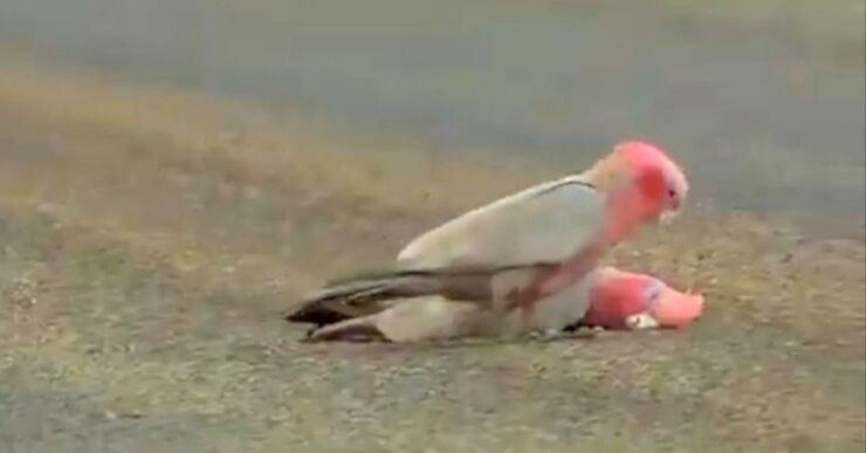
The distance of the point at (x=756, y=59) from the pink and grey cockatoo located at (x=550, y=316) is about 0.49 m.
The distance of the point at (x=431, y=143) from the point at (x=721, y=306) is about 0.28 m.
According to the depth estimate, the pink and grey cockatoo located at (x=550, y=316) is 2.02 m from the camera.
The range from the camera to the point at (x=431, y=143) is 2.17 m.
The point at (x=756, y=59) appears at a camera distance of 2.41 m.
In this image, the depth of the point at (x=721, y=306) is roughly 2.14 m.
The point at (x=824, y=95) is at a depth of 2.45 m.
